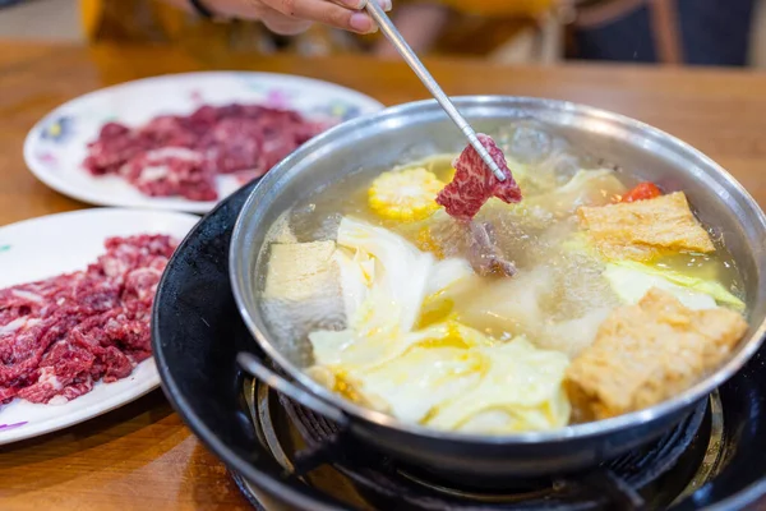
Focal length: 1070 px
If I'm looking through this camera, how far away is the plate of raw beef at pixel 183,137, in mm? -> 773 millimeters.
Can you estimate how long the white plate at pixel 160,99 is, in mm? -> 279 millimeters.
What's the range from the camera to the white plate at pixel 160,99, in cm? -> 85 centimeters.
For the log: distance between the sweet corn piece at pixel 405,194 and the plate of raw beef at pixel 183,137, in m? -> 0.27 meters.
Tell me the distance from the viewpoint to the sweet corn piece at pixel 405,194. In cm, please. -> 56 centimeters.
